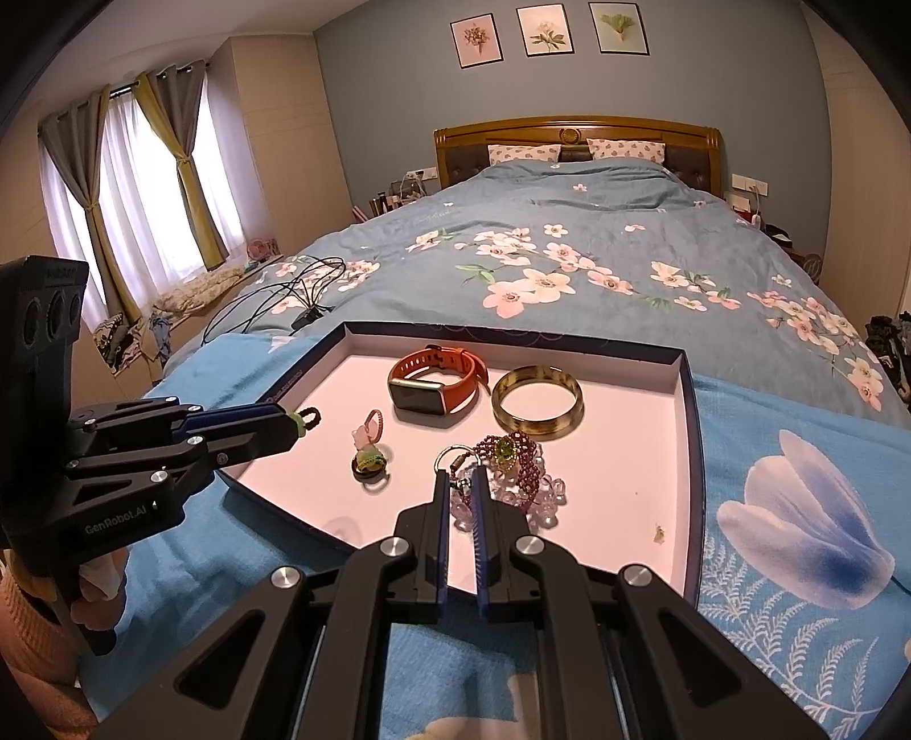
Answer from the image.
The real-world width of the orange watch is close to 7 centimeters.
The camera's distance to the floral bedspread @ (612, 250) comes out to 70 centimeters.
